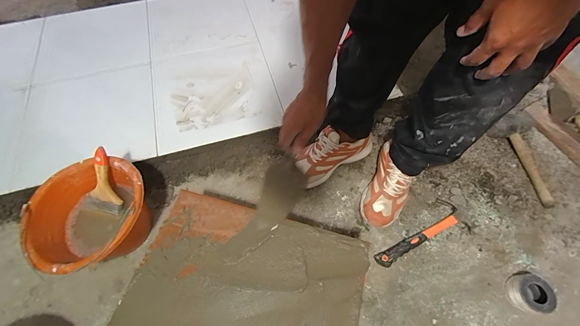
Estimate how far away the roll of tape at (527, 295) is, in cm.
64.2
